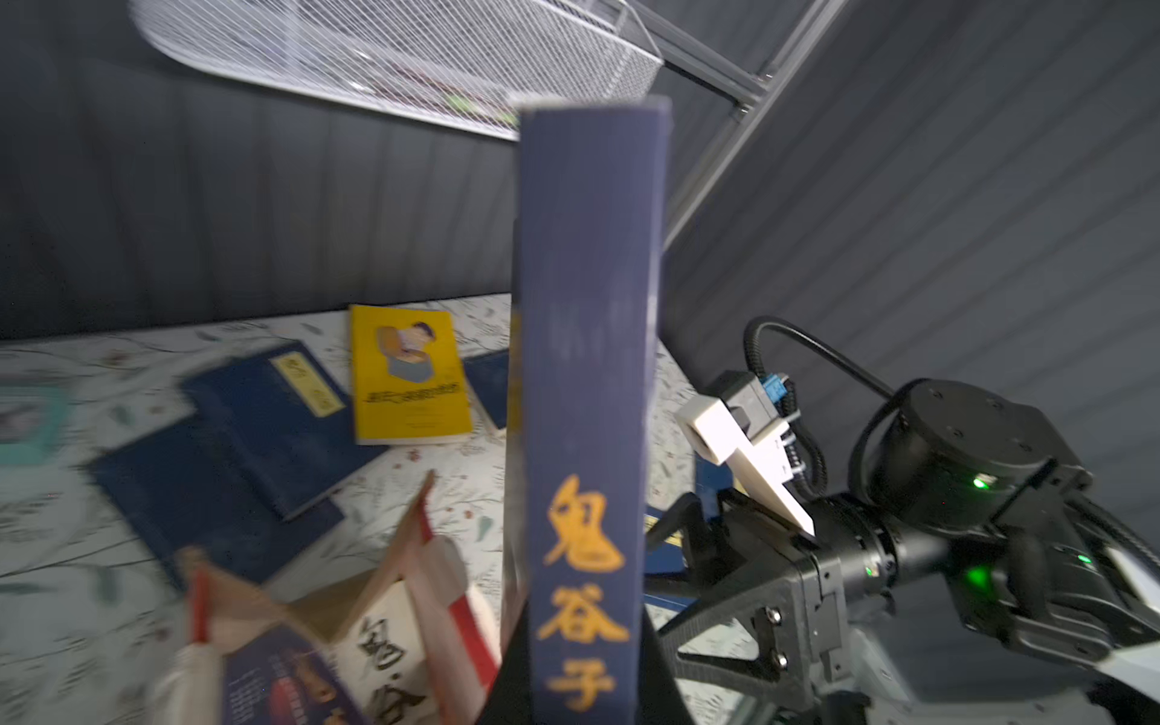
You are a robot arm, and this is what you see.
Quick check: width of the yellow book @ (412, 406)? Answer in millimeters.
146 millimeters or so.
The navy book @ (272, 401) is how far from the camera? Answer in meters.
Estimated at 0.466 meters.
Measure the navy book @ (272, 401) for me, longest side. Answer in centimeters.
Approximately 18.2 centimeters.
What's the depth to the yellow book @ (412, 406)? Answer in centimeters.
Maybe 54.8 centimeters.
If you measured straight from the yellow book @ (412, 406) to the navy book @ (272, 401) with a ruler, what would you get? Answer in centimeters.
Roughly 15.3 centimeters in a straight line.
